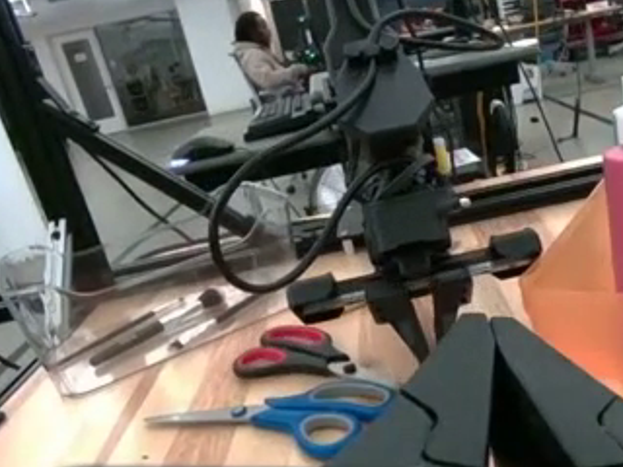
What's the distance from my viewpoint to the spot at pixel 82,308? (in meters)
0.771 meters
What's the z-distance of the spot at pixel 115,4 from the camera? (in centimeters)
470.9 centimeters
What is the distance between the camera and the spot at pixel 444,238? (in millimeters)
421 millimeters
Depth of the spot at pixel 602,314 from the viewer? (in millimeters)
368 millimeters
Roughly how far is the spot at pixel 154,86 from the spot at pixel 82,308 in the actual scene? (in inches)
170.3 inches
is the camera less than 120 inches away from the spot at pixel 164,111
No
